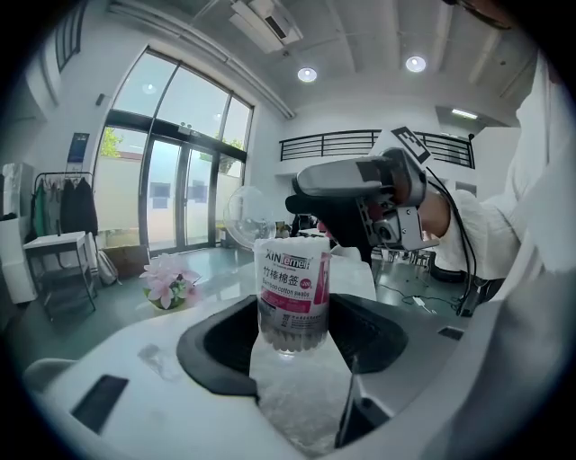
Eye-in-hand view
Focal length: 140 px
<question>From the camera, how far is the point at (177, 160)? Reply in plain English.</question>
<answer>The z-distance from the camera to the point at (177, 160) is 6.8 ft.</answer>
<question>Distance between the point at (314, 140) and the point at (300, 261) please
Reply in plain English.</question>
<answer>The direct distance between the point at (314, 140) and the point at (300, 261) works out to 15.5 ft.</answer>
<question>Quick one: depth of the point at (314, 140)? Reply in plain English.</question>
<answer>Judging by eye, the point at (314, 140) is 12.5 ft from the camera.</answer>
